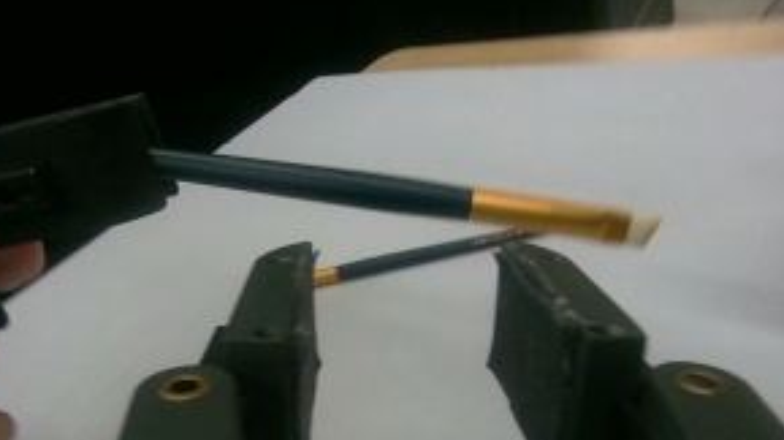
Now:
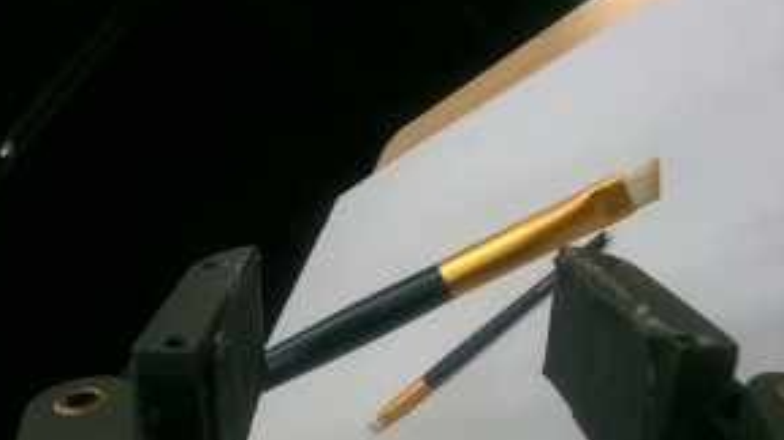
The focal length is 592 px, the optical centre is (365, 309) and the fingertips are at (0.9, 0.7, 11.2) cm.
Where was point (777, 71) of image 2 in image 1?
[742, 168]
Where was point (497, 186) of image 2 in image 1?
[478, 142]
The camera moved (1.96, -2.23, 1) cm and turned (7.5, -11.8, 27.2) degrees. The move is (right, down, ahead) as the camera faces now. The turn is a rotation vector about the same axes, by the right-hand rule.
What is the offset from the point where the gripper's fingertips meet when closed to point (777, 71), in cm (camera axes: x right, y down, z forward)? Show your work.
Match in image 1: (742, 168)
Lens distortion: small
Without the rotation = (742, 168) rotated by (-7.5, 11.8, -27.2) degrees = (806, 28)
Disparity in y = 28 − 71 = -43 px
Pixels from centre = 28 − 309 = -281 px
Depth = (focal length × move down − pixels from centre × move ahead) / disparity = (592 × (-2.23) − (-281) × 1) / (-43) = (-1320.16 − (-281)) / (-43) = -1039.16 / (-43) = 24.2 cm
Right of the camera ≈ 17.0 cm
Down from the camera ≈ -9.8 cm
From the fingertips = (right, down, depth) − fingertips = (17.0, -9.8, 24.2) − (0.9, 0.7, 11.2) = (16.1, -10.5, 13.0) cm
Between the fingers? no
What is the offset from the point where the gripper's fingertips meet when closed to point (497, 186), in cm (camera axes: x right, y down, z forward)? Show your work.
Match in image 1: (478, 142)
Lens distortion: small
Without the rotation = (478, 142) rotated by (-7.5, 11.8, -27.2) degrees = (526, 153)
Disparity in y = 153 − 186 = -33 px
Pixels from centre = 153 − 309 = -156 px
Depth = (focal length × move down − pixels from centre × move ahead) / disparity = (592 × (-2.23) − (-156) × 1) / (-33) = (-1320.16 − (-156)) / (-33) = -1164.16 / (-33) = 35.3 cm
Right of the camera = (x − centre x) × depth / focal length = (497 − 365) × 35.3 / 592 = 7.9 cm
Down from the camera = (y − centre y) × depth / focal length = (186 − 309) × 35.3 / 592 = -7.3 cm
From the fingertips = (right, down, depth) − fingertips = (7.9, -7.3, 35.3) − (0.9, 0.7, 11.2) = (7.0, -8.0, 24.1) cm
Between the fingers? no
